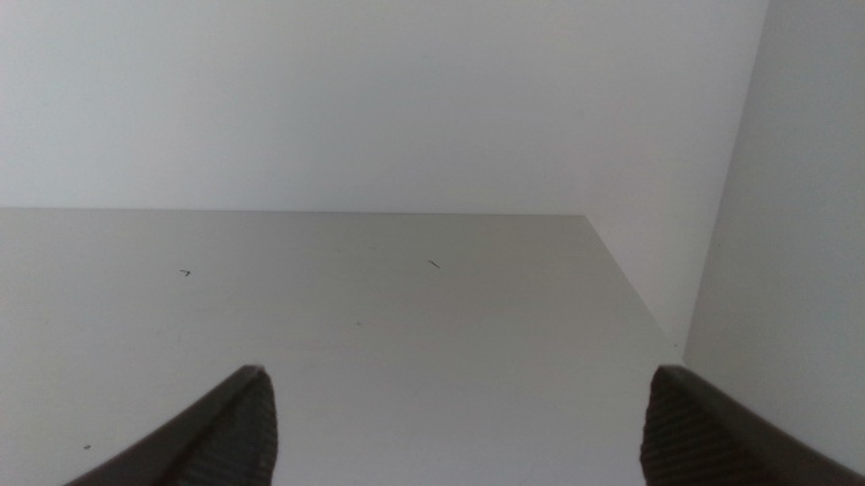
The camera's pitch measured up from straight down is 65 degrees.
